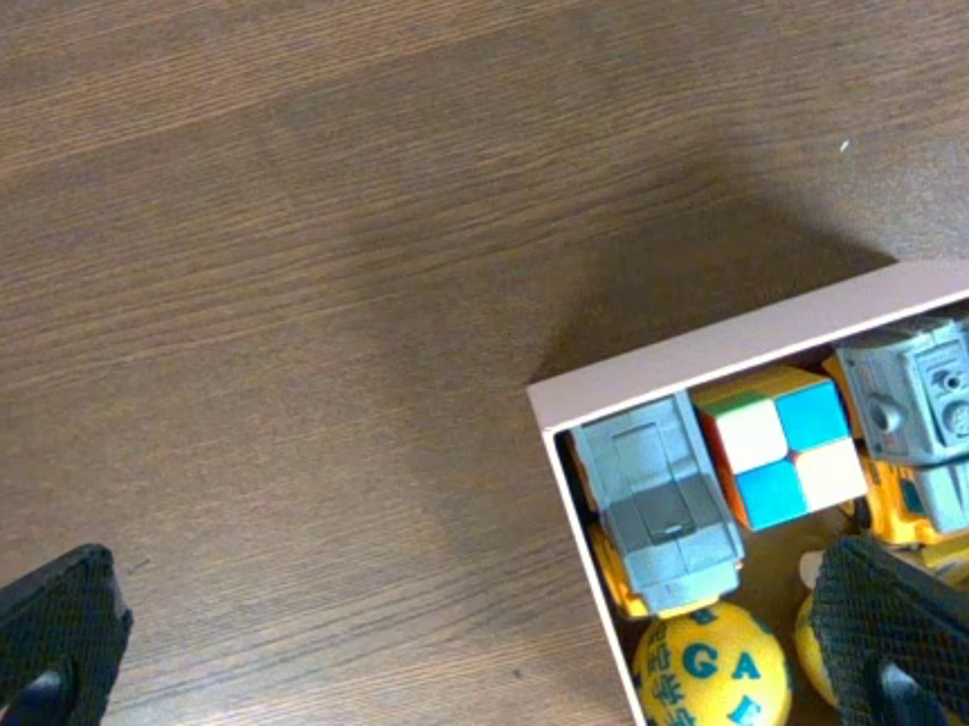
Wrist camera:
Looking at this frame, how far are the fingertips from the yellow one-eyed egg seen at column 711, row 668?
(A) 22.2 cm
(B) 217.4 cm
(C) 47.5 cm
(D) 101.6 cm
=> (A)
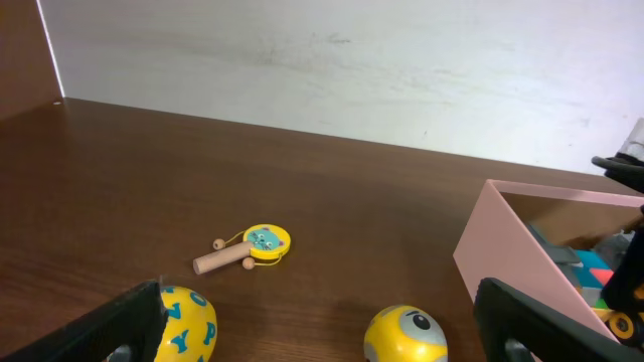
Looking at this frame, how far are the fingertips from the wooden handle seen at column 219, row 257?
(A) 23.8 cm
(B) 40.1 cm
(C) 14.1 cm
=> (A)
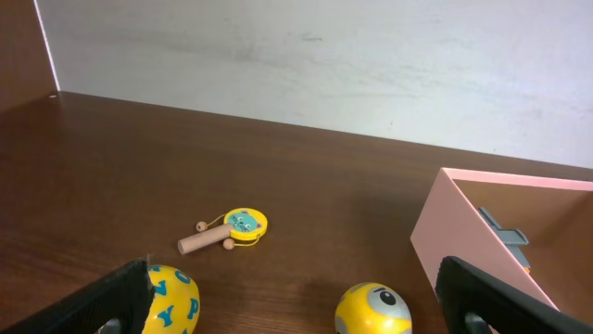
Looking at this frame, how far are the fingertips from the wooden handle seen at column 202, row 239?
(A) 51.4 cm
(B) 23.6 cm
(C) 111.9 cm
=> (B)
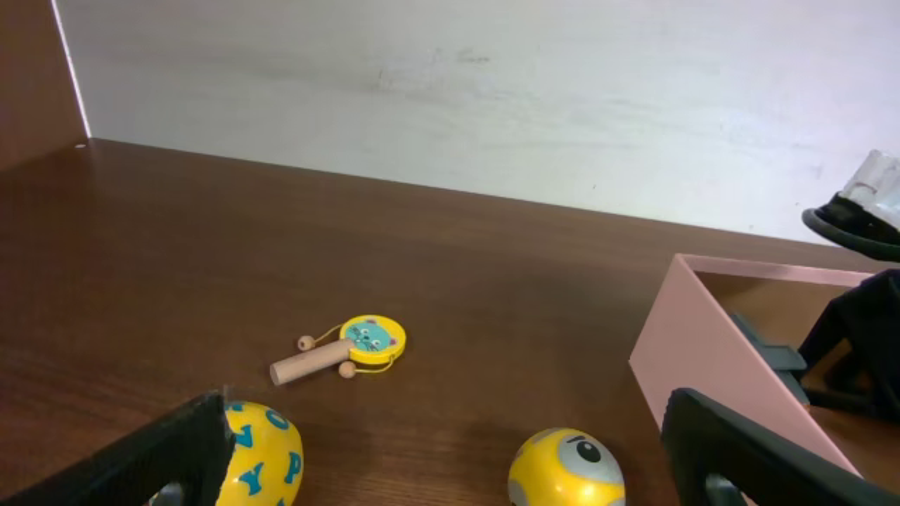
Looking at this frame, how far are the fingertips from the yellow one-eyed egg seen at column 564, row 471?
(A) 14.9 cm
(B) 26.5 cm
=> (A)
